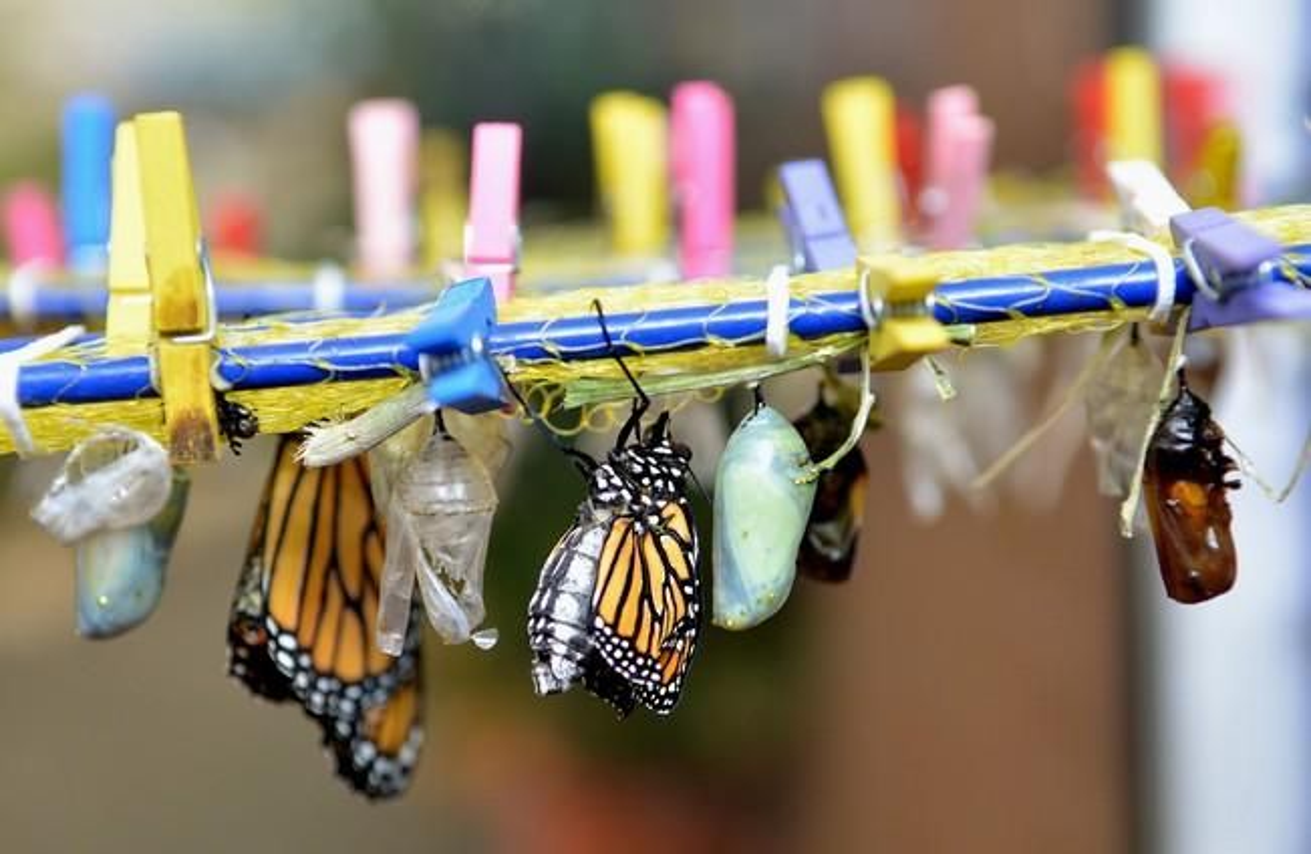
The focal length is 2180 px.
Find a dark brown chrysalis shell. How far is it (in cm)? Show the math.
Position in the image: (1191, 500)
Edge pixels: (1181, 373), (1199, 601)
Size in pixels = sqrt((1199 - 1181)^2 + (601 - 373)^2) = 229 px
Actual size ≈ 2.7 cm
Distance from the camera = focal length * actual size / size in pixels = 2180 * 2.7 / 229 = 25.7 cm
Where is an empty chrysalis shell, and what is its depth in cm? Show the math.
Position in the image: (397, 534)
Edge pixels: (393, 655), (399, 432)
Size in pixels = sqrt((399 - 393)^2 + (655 - 432)^2) = 223 px
Actual size ≈ 2.7 cm
Distance from the camera = focal length * actual size / size in pixels = 2180 * 2.7 / 223 = 26.4 cm
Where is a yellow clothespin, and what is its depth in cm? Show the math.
Position in the image: (180, 291)
Edge pixels: (160, 113), (196, 460)
Size in pixels = sqrt((196 - 160)^2 + (460 - 113)^2) = 349 px
Actual size ≈ 4.0 cm
Distance from the camera = focal length * actual size / size in pixels = 2180 * 4.0 / 349 = 25.0 cm
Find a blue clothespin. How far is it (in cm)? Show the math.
Position in the image: (87, 180)
Edge pixels: (85, 270), (87, 95)
Size in pixels = sqrt((87 - 85)^2 + (270 - 95)^2) = 175 px
Actual size ≈ 2.9 cm
Distance from the camera = focal length * actual size / size in pixels = 2180 * 2.9 / 175 = 36.1 cm
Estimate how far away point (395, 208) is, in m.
0.39
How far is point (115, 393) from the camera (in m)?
0.25
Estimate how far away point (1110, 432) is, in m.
0.28
